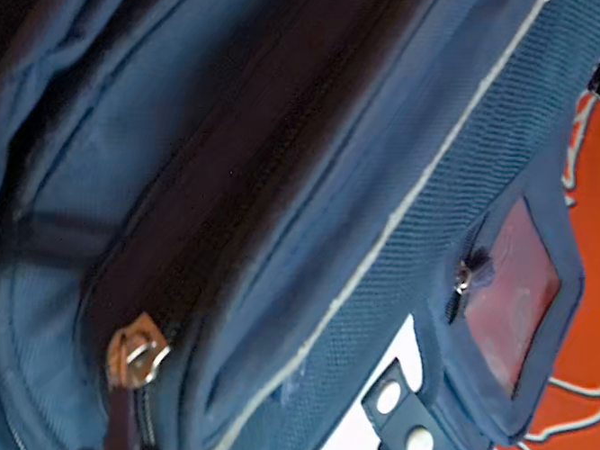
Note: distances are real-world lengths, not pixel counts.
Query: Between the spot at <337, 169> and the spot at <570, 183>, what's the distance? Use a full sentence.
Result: The direct distance between the spot at <337, 169> and the spot at <570, 183> works out to 0.72 m.
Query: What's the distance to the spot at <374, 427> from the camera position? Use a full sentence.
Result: The camera is separated from the spot at <374, 427> by 0.23 m.
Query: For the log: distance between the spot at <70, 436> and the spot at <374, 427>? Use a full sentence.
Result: A string stretched from the spot at <70, 436> to the spot at <374, 427> would measure 0.14 m.
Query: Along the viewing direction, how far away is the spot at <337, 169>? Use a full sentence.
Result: The estimated depth of the spot at <337, 169> from the camera is 0.12 m.
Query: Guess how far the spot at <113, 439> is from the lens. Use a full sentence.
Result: The camera is separated from the spot at <113, 439> by 0.09 m.
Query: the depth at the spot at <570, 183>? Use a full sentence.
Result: The range from the camera to the spot at <570, 183> is 0.79 m.
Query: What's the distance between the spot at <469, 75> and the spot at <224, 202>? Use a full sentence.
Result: The 3D distance between the spot at <469, 75> and the spot at <224, 202> comes to 0.06 m.
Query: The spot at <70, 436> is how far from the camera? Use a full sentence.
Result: The distance between the lens and the spot at <70, 436> is 0.12 m.
